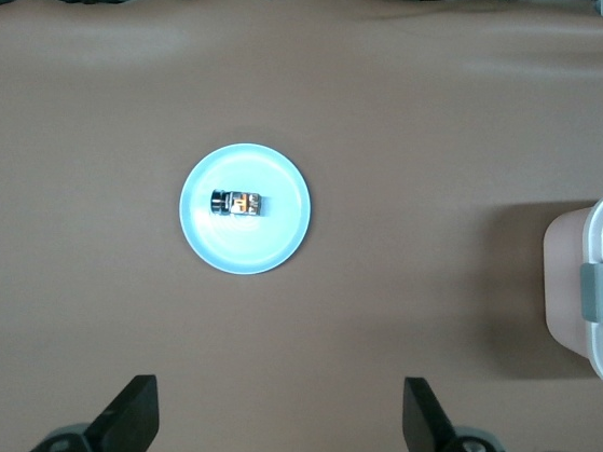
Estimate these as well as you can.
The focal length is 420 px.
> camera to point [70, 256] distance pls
About 61.7 centimeters from the camera.
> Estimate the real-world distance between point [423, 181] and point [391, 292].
16.9 centimeters or so.
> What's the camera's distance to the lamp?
I can't see the lamp here.
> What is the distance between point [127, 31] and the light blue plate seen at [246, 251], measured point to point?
Best guess: 37.2 centimeters.
